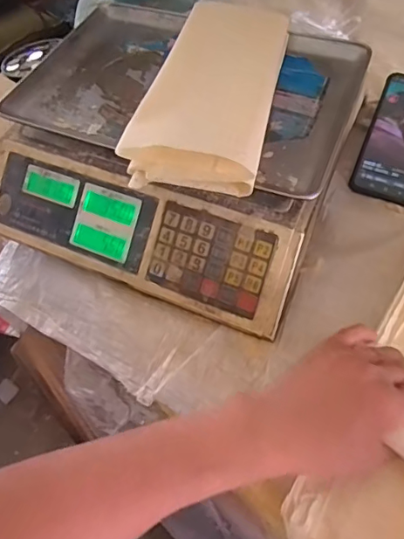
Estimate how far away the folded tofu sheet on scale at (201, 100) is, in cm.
46.9
